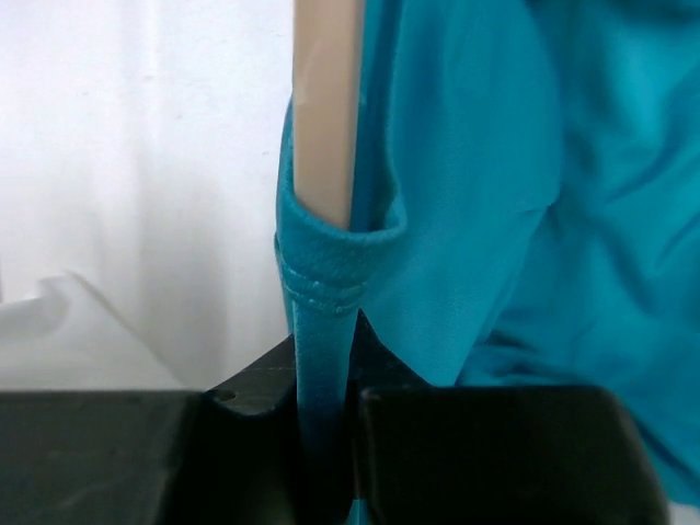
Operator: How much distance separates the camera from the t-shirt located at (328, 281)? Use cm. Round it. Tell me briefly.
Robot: Approximately 7 cm.
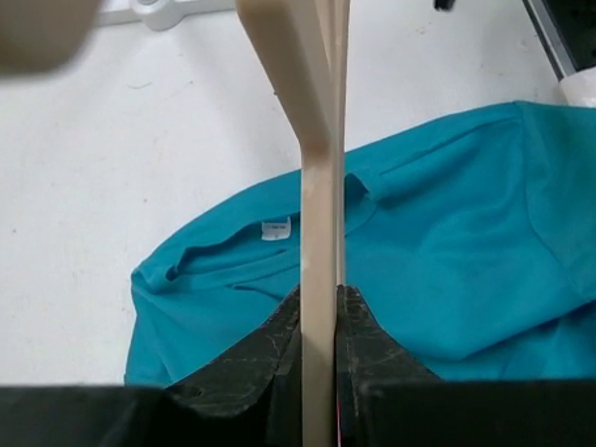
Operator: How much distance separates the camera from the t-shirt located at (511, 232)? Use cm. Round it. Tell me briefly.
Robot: Approximately 35 cm.
